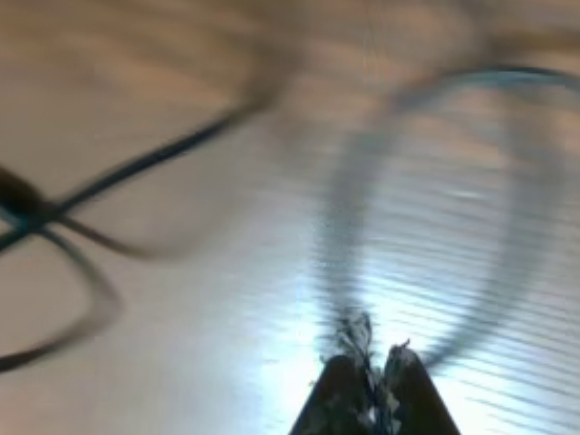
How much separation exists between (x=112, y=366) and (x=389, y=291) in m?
0.14

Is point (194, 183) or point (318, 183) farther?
point (194, 183)

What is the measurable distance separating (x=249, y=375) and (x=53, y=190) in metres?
0.12

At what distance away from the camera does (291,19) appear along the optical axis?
0.26 meters

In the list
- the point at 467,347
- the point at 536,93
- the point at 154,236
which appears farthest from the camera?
the point at 154,236

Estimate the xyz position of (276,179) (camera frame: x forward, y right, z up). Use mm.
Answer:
(270, -5, 15)

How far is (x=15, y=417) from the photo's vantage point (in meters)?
0.35

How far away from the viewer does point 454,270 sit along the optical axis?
0.813ft

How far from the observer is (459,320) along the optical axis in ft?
0.82

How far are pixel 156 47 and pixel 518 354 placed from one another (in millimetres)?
185

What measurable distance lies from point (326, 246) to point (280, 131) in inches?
1.90

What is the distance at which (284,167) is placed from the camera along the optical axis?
10.53 inches

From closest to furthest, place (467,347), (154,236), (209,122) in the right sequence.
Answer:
1. (467,347)
2. (209,122)
3. (154,236)

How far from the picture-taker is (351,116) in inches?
9.95

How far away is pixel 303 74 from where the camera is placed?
0.26m

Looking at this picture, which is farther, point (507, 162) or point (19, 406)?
point (19, 406)

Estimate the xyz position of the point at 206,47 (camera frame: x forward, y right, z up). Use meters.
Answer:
(0.271, -0.032, 0.068)

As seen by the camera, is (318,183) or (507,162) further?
(318,183)

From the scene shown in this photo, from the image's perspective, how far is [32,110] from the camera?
0.31m

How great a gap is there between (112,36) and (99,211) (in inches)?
2.96

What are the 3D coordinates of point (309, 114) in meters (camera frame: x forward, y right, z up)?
(0.259, 0.008, 0.039)

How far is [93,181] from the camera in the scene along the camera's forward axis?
12.02 inches

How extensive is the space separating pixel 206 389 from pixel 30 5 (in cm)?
18.3
